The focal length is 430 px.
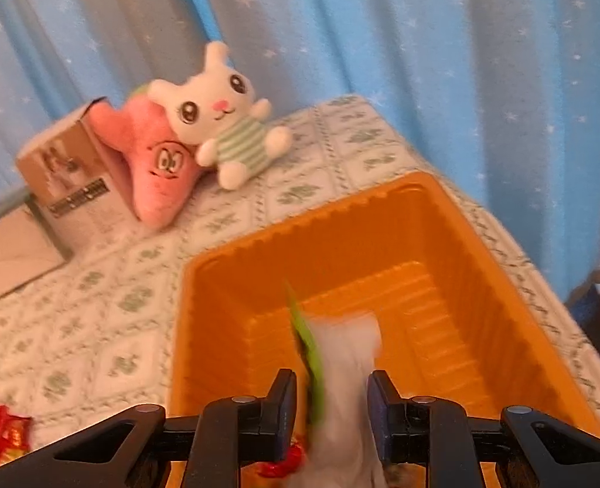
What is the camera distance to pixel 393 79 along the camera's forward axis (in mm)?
765

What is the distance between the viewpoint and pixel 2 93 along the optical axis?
815 millimetres

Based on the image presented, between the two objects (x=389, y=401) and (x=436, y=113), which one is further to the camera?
(x=436, y=113)

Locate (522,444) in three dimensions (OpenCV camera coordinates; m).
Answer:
(0.041, 0.037, 0.068)

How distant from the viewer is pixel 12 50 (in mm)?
771

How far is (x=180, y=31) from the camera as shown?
2.189ft

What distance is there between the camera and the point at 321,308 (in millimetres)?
362

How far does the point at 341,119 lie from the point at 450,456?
0.63m

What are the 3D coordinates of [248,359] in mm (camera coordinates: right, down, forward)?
(-42, 92, 345)

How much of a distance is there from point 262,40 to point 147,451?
72.3 centimetres

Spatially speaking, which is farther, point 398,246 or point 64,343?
point 64,343

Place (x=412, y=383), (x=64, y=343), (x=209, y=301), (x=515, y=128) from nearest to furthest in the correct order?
(x=412, y=383)
(x=209, y=301)
(x=64, y=343)
(x=515, y=128)

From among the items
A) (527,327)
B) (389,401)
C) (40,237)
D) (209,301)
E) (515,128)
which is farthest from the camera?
(515,128)

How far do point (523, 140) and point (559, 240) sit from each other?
27.8 centimetres

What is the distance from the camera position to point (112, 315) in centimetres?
46.5

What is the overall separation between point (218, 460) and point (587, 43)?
2.937 ft

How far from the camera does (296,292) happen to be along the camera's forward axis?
372 mm

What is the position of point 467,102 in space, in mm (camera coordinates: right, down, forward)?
(317, -277, 772)

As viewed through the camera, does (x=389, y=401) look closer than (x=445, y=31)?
Yes

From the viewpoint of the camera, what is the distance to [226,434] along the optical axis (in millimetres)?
78

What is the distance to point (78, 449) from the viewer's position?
0.07 m

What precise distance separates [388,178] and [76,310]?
41.6 cm

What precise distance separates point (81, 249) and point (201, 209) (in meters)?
0.24
